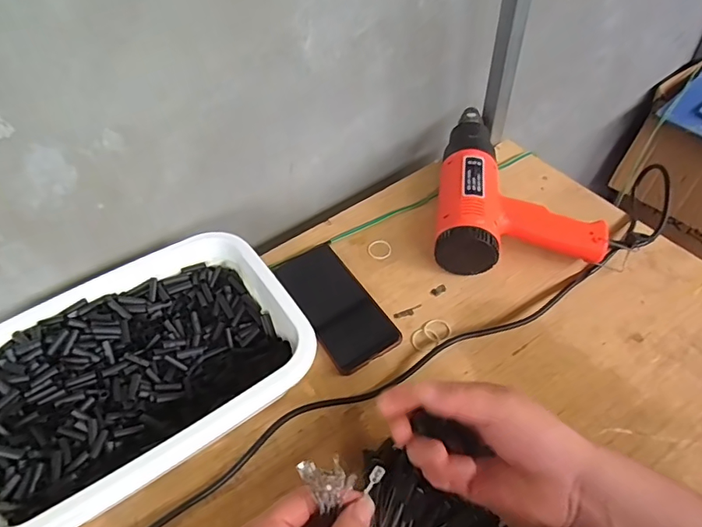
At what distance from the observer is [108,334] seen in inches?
18.72

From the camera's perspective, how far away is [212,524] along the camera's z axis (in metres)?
0.421

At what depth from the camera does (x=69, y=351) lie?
457 mm

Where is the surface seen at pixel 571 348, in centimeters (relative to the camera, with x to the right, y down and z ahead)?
(23.0, 8.8, 50.7)

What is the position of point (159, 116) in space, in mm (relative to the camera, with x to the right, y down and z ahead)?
(-197, -151, 500)

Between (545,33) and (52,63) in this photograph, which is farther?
(545,33)

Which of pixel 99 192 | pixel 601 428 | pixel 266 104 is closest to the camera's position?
pixel 601 428

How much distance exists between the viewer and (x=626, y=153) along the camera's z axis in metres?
1.244

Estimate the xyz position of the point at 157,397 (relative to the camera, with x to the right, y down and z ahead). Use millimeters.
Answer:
(-180, 125, 454)

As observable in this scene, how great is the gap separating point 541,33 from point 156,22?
0.656 metres

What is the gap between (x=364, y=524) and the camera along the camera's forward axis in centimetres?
33.6

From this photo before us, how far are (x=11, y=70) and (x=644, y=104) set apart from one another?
1.320 meters

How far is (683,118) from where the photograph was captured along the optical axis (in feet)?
3.595

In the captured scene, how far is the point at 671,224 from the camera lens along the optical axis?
4.096 feet

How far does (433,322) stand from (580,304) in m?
0.165

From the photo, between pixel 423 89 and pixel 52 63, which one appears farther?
pixel 423 89

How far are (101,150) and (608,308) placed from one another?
560 millimetres

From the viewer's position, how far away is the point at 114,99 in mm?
464

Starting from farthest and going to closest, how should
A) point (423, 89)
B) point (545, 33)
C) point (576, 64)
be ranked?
point (576, 64)
point (545, 33)
point (423, 89)

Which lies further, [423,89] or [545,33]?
[545,33]

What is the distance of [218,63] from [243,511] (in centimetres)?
43.9

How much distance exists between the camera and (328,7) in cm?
54.4

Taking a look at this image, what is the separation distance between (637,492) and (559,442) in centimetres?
5.6
